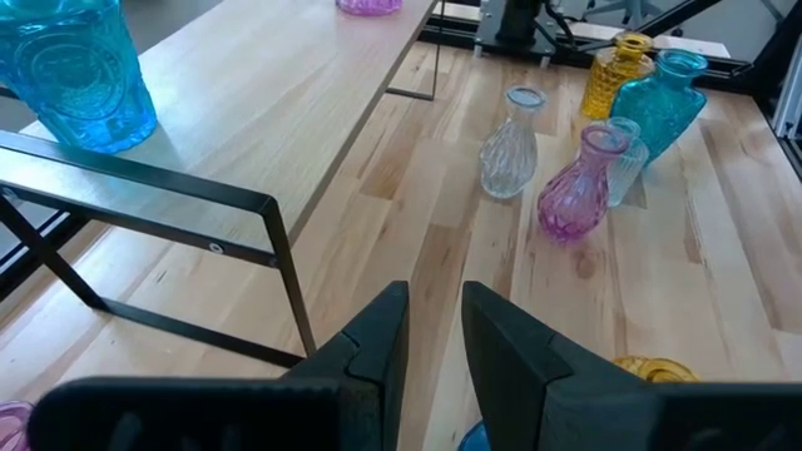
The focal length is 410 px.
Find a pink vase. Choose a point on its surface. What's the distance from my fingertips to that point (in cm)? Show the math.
Where the fingertips would meet: pixel (441, 299), depth ≈ 11.0 cm
Pink vase: pixel (572, 201), depth ≈ 36.6 cm
Forward = object depth − fingertip depth = 36.6 − 11.0 = 25.6 cm
Right of the fingertips ≈ 14.2 cm
Down from the fingertips ≈ -4.4 cm
Total distance = √(forward² + right² + down²) = √(25.6² + 14.2² + (-4.4)²) = 29.6 cm
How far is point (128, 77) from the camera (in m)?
0.227
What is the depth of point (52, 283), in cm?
34.5
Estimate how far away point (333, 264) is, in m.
0.372
